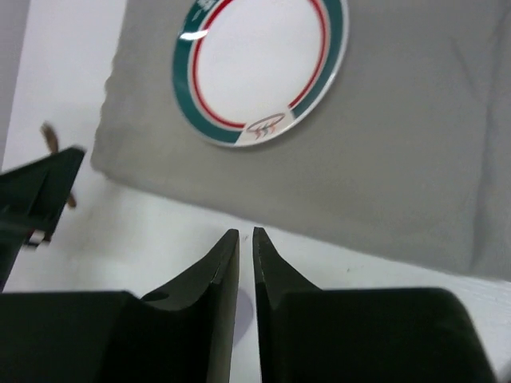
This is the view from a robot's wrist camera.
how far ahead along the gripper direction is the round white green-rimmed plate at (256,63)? Estimated 0.233 m.
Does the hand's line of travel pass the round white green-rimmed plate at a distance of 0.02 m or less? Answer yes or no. No.
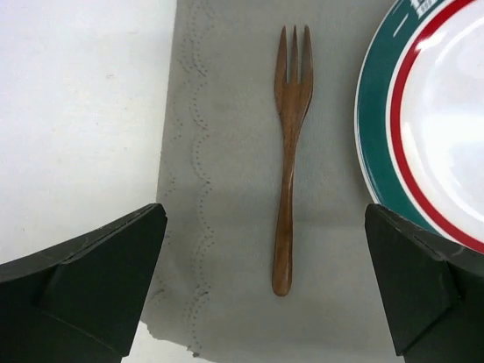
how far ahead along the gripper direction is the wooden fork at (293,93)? Estimated 0.088 m.
